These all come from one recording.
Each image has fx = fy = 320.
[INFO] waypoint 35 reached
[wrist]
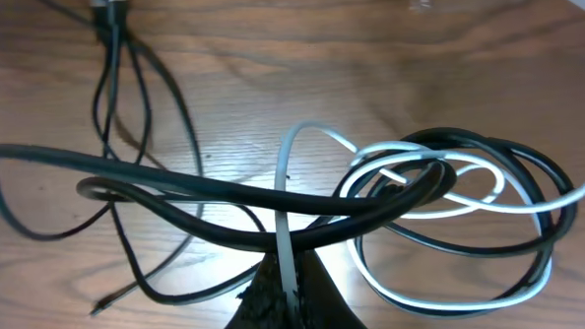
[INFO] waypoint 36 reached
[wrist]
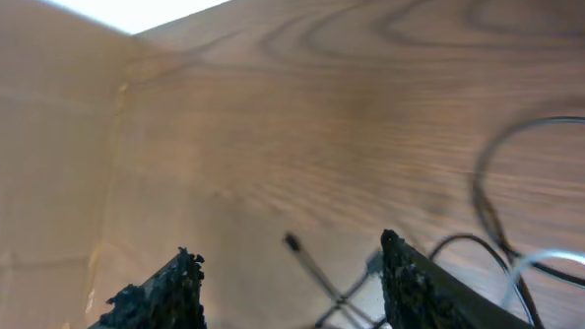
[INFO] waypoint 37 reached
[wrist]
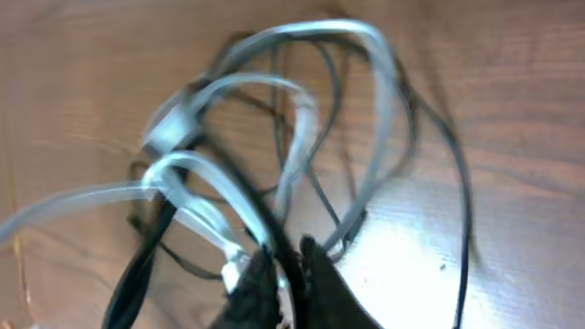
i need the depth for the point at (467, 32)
23.4 cm
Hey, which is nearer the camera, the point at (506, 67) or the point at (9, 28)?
the point at (506, 67)
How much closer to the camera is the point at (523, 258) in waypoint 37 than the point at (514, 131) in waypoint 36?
5.1 cm
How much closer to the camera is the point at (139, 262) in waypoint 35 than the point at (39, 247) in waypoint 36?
41.1 cm
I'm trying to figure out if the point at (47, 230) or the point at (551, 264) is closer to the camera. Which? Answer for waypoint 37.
the point at (551, 264)
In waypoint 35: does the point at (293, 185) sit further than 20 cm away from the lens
yes
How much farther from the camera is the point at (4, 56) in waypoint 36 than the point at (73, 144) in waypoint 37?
10.7 cm
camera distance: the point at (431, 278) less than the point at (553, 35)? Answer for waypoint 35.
no
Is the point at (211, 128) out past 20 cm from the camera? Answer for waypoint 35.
yes
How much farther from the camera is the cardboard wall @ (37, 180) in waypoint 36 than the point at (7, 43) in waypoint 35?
45.7 cm
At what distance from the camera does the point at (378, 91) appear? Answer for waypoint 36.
37.6 cm
